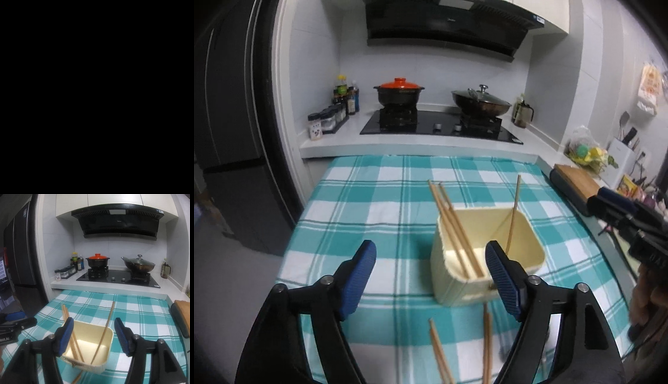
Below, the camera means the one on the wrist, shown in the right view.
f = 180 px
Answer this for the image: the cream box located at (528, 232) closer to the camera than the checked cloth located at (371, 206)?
Yes
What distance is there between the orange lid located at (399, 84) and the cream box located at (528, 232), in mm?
Approximately 798 mm
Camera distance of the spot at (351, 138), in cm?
Approximately 66.3 cm
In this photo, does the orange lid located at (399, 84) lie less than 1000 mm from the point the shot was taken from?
Yes
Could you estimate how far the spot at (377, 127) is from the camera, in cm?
Approximately 74.5 cm
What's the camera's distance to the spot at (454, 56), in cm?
Approximately 89.0 cm
